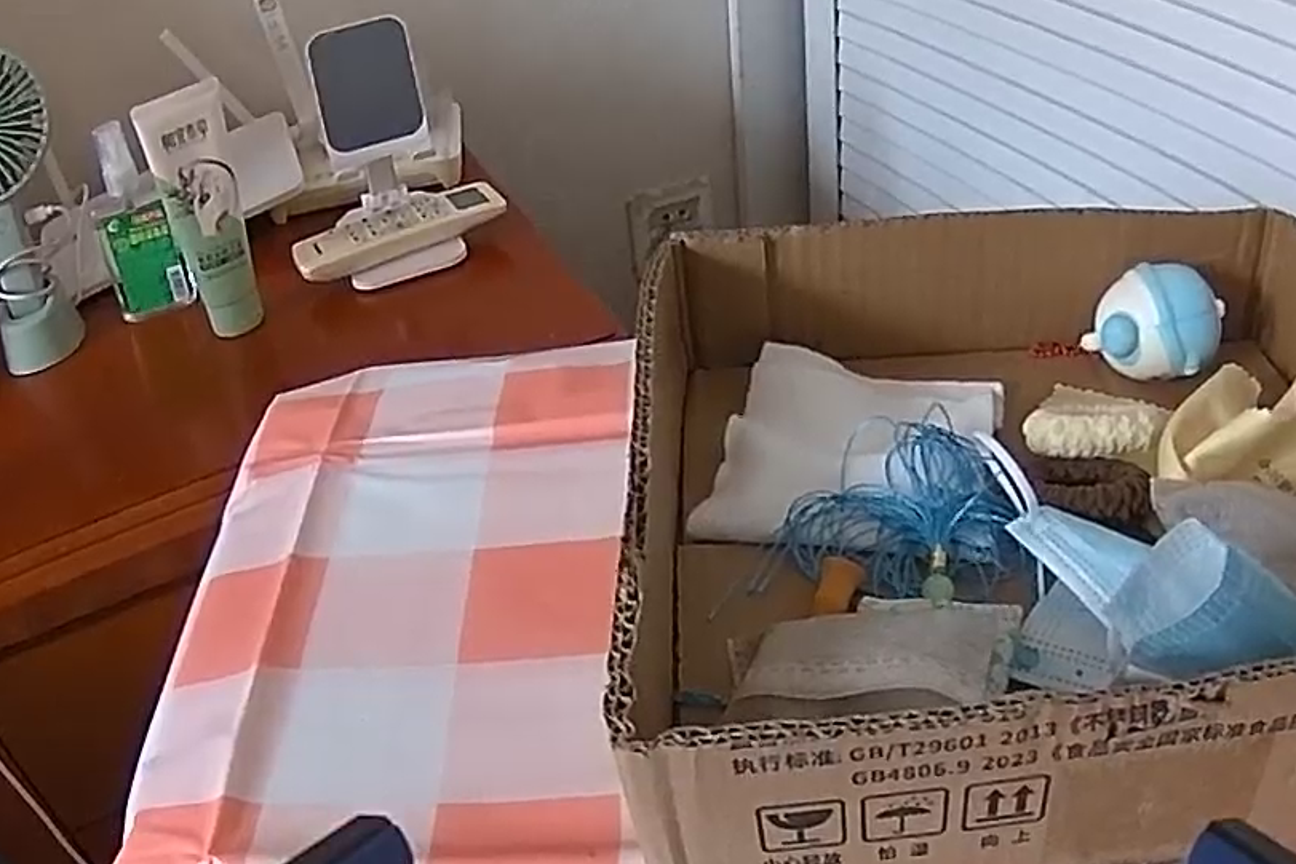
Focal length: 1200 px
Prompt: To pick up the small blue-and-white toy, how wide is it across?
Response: 2.0 inches

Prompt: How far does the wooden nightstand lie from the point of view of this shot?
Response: 22.3 inches

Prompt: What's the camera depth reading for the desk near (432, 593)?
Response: 15.8 inches

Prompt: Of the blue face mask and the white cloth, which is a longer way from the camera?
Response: The white cloth

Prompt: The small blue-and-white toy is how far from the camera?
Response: 16.8 inches

